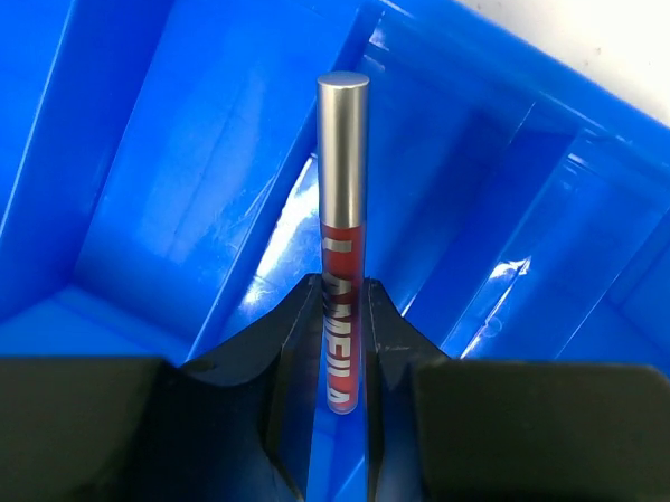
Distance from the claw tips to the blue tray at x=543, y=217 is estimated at 113 mm.
